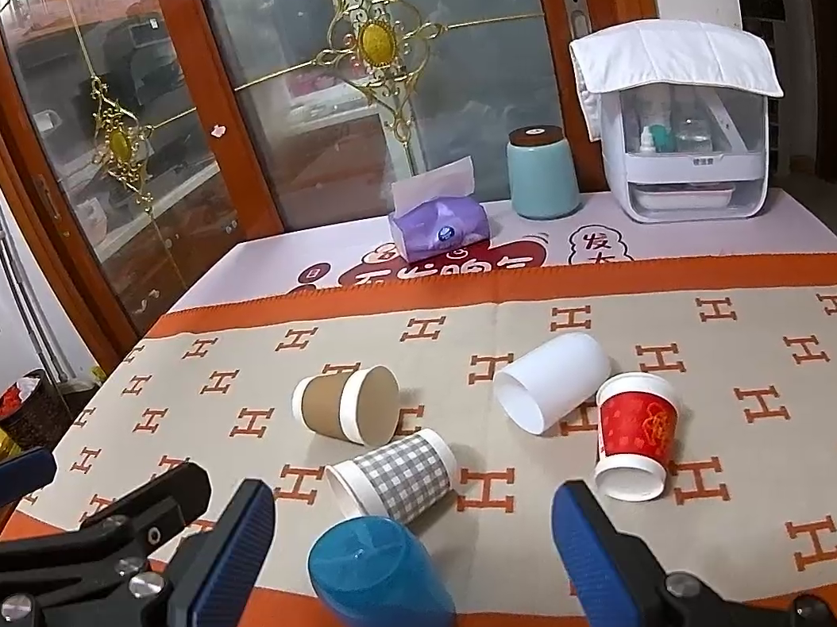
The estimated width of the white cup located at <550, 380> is 62 millimeters.
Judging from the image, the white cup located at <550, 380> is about 103 millimeters long.
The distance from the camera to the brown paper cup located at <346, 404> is 414 millimeters.
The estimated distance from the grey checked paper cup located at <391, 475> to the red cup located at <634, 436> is 176 millimeters.
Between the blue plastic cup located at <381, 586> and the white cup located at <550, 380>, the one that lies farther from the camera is the white cup.
